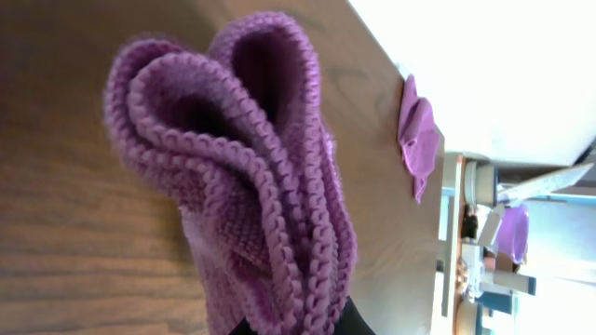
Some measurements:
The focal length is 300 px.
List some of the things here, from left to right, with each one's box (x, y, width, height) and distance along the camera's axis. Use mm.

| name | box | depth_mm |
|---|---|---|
| purple cloth napkin | [398, 75, 42, 129] | 592 |
| purple plastic container | [496, 204, 33, 60] | 1531 |

